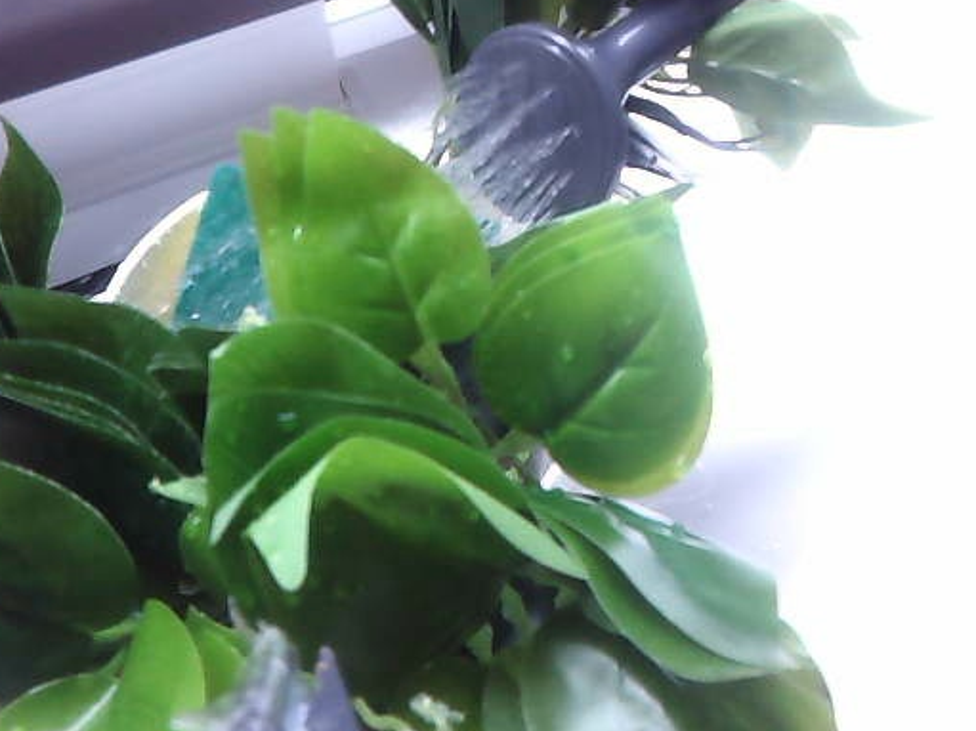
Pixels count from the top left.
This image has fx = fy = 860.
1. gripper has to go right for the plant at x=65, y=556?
No
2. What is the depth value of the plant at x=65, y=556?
14.5 centimeters
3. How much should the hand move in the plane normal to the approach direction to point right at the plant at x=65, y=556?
4.4 centimeters left and 2.3 centimeters down
